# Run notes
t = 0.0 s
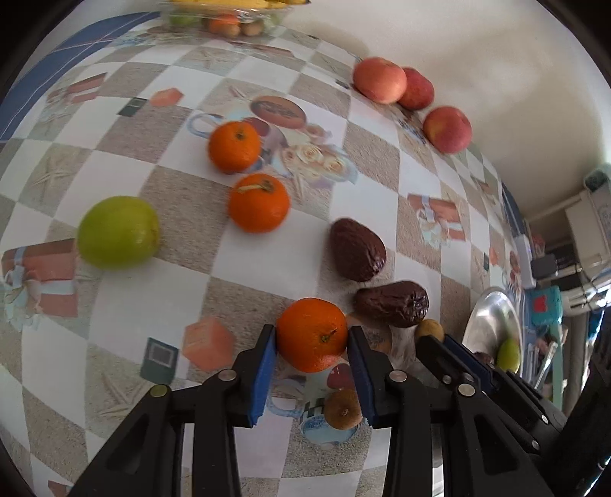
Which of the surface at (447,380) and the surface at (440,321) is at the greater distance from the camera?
The surface at (440,321).
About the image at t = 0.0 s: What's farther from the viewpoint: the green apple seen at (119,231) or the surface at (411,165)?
The surface at (411,165).
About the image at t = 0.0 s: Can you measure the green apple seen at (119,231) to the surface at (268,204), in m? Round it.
0.08 m.
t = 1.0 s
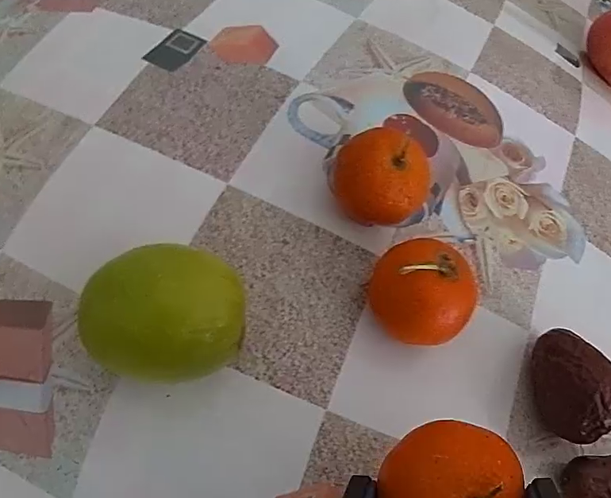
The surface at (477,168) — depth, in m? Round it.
0.21 m.
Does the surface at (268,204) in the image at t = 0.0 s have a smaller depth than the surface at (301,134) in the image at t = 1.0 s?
Yes.
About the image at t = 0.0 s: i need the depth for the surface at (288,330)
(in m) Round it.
0.11 m.
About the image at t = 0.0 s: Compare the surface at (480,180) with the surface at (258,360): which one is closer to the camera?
The surface at (258,360).
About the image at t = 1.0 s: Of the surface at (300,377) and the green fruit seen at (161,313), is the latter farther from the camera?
No.
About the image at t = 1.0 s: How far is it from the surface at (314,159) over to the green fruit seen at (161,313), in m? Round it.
0.10 m.
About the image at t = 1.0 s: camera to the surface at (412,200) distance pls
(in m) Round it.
0.17 m.
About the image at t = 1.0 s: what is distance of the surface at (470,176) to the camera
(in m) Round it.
0.21 m.
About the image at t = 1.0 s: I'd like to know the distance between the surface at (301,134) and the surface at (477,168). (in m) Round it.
0.08 m.
